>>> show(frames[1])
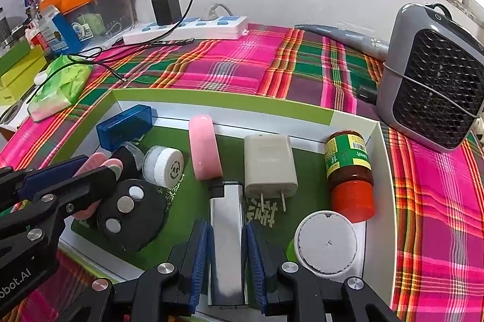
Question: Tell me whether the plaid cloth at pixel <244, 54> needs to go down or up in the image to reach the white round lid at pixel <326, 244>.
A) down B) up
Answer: A) down

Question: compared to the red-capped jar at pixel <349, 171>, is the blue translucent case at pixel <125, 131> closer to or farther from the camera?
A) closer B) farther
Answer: B) farther

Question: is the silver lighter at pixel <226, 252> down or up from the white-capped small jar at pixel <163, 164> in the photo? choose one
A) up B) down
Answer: B) down

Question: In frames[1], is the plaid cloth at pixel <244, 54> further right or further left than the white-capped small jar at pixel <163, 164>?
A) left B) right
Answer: B) right

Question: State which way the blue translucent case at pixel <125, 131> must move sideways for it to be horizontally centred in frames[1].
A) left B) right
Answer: B) right

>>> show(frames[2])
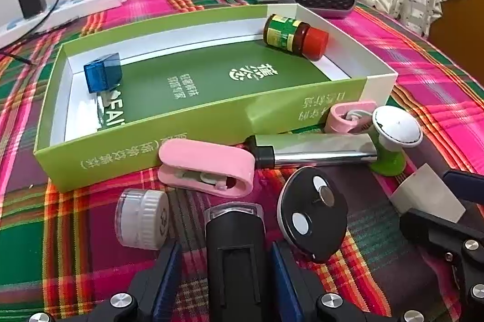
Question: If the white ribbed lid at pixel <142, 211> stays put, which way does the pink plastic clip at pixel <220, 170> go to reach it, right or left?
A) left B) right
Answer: A) left

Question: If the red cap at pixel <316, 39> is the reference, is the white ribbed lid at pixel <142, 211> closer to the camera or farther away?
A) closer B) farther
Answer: A) closer

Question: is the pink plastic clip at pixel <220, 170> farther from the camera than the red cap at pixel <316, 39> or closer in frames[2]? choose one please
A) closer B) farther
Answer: A) closer

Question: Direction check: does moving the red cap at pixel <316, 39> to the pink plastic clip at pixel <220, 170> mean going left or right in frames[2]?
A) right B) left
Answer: B) left

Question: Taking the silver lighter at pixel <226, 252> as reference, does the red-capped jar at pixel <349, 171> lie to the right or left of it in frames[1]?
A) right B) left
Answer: A) right

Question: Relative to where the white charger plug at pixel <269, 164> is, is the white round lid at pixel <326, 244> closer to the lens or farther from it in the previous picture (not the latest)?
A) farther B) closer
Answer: B) closer

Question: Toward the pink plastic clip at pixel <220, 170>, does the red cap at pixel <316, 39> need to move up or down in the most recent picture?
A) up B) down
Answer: B) down

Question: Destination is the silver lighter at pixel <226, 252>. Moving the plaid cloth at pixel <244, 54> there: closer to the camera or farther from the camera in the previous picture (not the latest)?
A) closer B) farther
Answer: A) closer

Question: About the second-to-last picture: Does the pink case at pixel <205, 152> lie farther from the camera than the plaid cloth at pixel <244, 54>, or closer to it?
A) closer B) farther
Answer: A) closer

